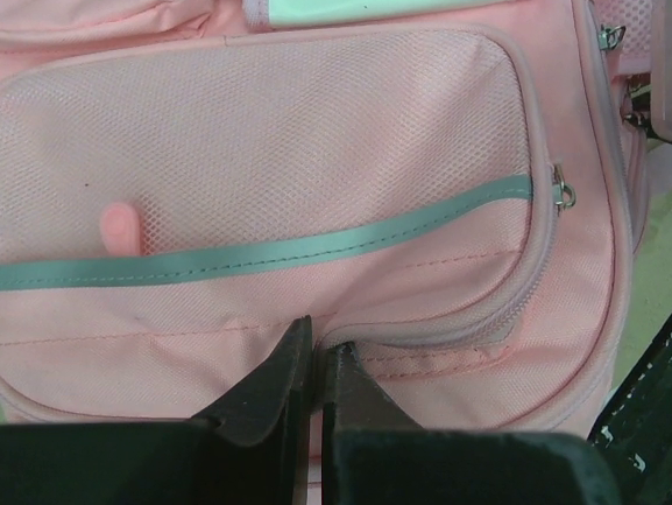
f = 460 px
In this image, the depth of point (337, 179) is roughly 15.6 centimeters.
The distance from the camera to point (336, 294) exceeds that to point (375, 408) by 7.4 centimeters.
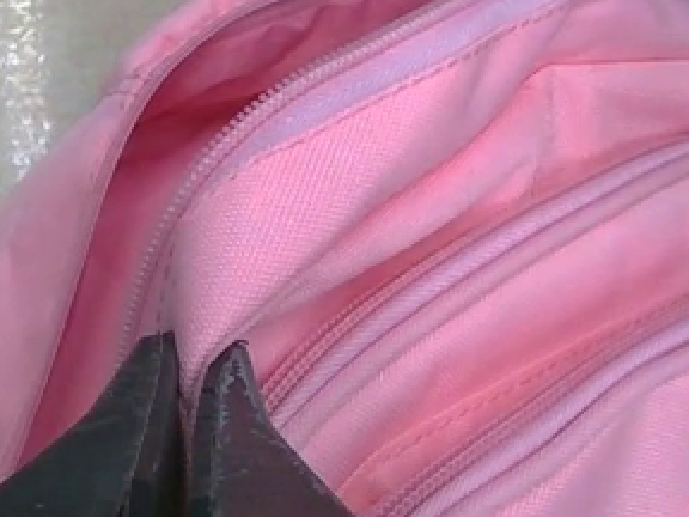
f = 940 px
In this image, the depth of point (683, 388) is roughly 18.1 centimeters.
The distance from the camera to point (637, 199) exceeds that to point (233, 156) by 5.0 centimeters.
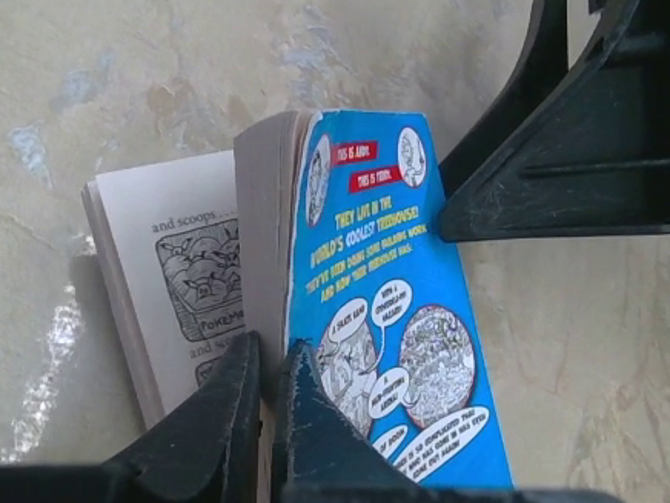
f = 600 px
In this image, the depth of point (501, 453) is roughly 23.9 centimeters.
